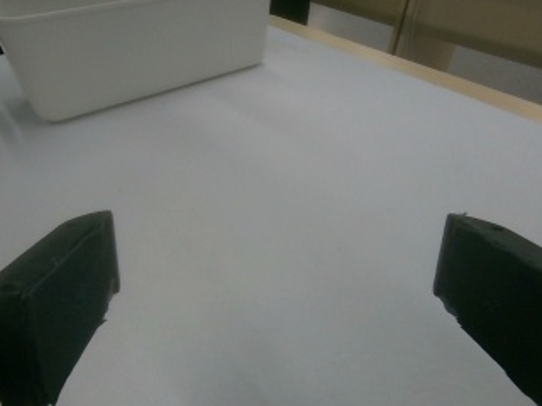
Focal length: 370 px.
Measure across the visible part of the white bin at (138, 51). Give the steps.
True size ≈ 25.9 cm
Edges: (9, 60), (261, 60)
Apparent size = 261 − 9 = 252 px
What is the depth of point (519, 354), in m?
0.074
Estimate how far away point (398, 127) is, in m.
0.344
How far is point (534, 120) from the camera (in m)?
0.357
